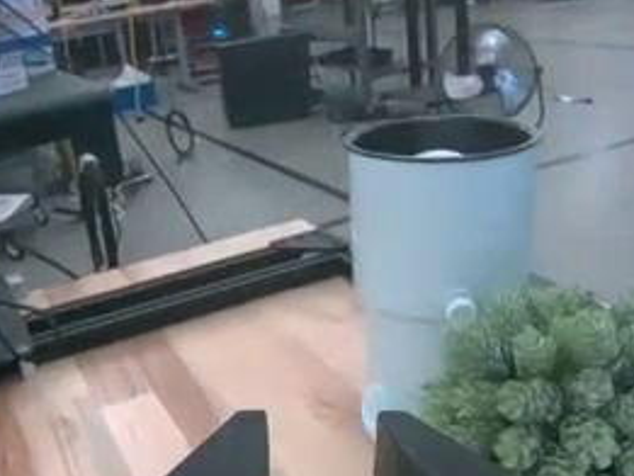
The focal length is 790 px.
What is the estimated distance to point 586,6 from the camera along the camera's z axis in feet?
18.97

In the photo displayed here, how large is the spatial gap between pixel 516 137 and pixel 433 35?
4.84 metres

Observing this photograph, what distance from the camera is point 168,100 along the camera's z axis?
5.28m

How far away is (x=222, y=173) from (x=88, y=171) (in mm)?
2681

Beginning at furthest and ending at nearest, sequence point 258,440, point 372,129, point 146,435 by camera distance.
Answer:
point 146,435, point 372,129, point 258,440

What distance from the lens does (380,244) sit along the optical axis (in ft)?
1.48

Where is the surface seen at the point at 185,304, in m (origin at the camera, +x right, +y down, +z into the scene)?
(-0.121, 0.062, 0.717)

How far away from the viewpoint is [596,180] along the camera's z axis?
3609mm

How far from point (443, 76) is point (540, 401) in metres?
4.72

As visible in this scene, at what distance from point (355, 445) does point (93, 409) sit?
20.8 cm

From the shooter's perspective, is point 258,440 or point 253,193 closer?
point 258,440

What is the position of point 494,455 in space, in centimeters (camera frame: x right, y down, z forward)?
(7.7, 9.6, 34.8)

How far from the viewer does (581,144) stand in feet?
13.57

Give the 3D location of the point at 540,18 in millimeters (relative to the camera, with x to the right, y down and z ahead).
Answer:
(1478, -1457, 5572)

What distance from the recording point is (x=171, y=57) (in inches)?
201.31

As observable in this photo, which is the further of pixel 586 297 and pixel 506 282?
pixel 506 282

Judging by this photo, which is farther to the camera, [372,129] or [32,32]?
[32,32]

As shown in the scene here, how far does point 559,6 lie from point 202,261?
551.3cm

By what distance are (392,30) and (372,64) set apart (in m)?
0.26

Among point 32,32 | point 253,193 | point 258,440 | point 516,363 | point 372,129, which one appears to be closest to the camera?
point 258,440

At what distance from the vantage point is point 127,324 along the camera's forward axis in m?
0.69

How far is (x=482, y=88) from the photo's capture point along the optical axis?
15.341ft

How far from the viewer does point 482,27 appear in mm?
5023
